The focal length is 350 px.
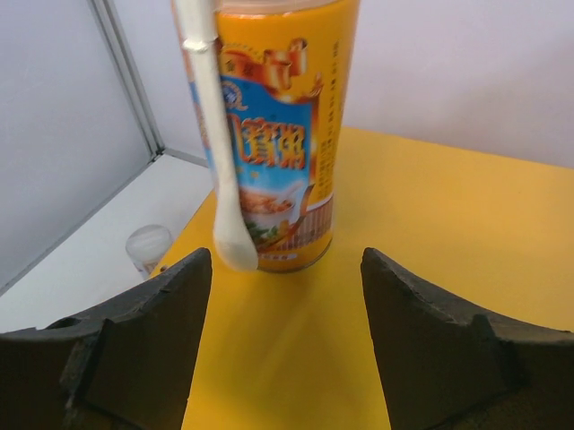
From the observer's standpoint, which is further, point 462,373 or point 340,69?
point 340,69

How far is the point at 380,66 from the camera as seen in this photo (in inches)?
19.85

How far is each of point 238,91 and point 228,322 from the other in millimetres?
114

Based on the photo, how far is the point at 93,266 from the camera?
0.625m

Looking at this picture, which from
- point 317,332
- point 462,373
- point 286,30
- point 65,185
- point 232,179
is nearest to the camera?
point 462,373

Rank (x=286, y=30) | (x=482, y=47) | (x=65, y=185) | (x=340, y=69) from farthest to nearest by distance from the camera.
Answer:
(x=65, y=185)
(x=482, y=47)
(x=340, y=69)
(x=286, y=30)

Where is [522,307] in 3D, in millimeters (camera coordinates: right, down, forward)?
(120, 48, 178)

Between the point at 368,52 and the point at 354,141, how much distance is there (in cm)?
28.9

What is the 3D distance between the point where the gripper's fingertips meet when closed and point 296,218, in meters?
0.020

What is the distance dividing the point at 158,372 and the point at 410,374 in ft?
0.214

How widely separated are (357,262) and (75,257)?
618mm

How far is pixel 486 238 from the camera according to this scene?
0.208 meters

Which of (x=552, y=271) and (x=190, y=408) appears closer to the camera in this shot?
(x=190, y=408)

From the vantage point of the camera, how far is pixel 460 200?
23.0 centimetres

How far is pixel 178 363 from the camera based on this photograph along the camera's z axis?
0.343 ft

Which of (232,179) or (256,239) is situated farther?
(256,239)

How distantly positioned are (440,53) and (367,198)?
335 millimetres

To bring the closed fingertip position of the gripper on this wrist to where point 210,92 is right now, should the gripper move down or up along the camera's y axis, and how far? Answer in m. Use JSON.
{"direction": "up", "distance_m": 0.056}

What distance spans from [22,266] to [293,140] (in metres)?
0.764

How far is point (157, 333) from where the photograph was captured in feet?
0.284

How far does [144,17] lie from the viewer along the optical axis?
63.0 cm

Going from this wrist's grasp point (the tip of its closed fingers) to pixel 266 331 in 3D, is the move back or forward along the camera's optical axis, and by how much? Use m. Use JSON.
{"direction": "forward", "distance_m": 0.023}

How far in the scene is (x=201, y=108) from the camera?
0.120 m

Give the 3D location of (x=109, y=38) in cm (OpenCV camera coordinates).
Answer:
(-35.0, -34.3, 67.4)

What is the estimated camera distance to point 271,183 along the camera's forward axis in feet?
0.471

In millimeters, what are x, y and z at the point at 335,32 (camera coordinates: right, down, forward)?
(14, -56, 107)

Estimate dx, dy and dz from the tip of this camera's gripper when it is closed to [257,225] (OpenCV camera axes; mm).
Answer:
(-13, -12, 14)
